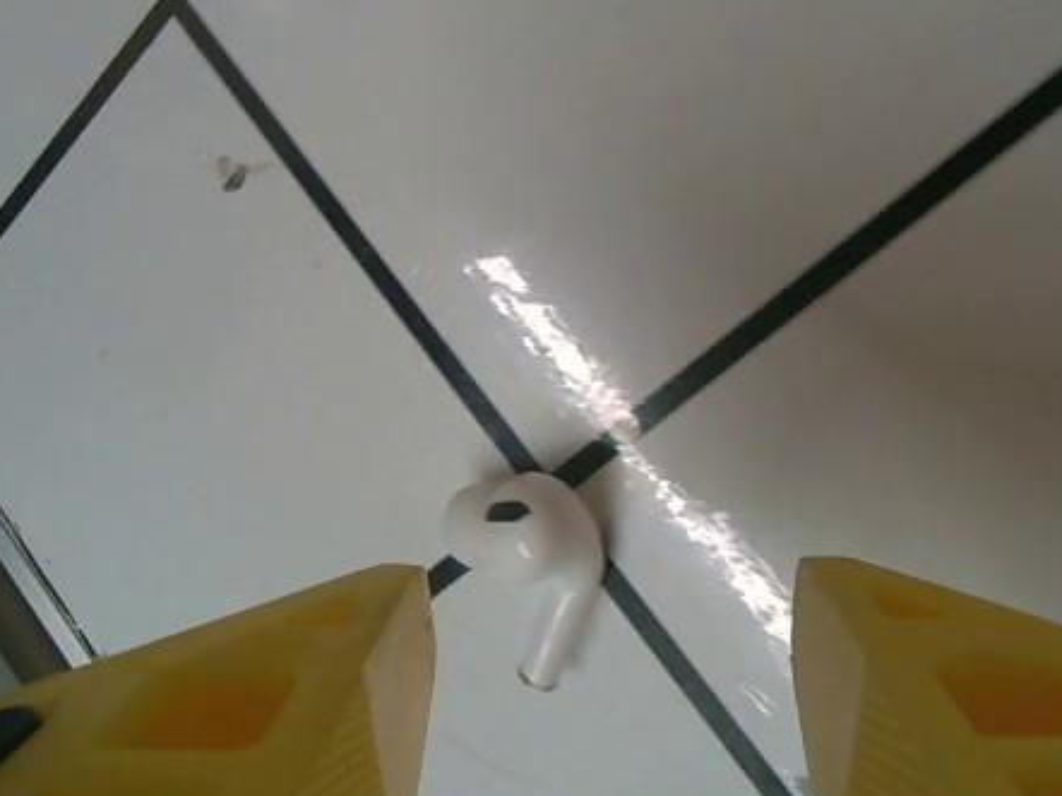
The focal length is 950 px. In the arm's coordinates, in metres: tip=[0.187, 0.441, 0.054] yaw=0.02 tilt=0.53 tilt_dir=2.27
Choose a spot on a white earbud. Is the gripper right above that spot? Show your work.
White earbud: pixel (524, 527)
Going straight down, the gripper lands at: (710, 492)
Offset right in the picture ≈ -0.021 m
Offset up in the picture ≈ -0.003 m
Picture right, in the arm's axes = (cos(yaw), sin(yaw)) = (cos(0.02), sin(0.02)) = (1.000, 0.020)
Picture up, in the arm's axes = (-sin(yaw), cos(yaw)) = (-0.020, 1.000)
Move = offset right × picture right + offset up × picture up = -0.021 × (1.000, 0.020) + (-0.003) × (-0.020, 1.000) = (-0.021, -0.003) m
Target = tip + move = (0.187, 0.441) + (-0.021, -0.003) = (0.166, 0.438) m
Length of the move = √((-0.021)² + (-0.003)²) = 0.021 m
Lined up (within 0.02 m)? 0.021 ≥ 0.02, so no
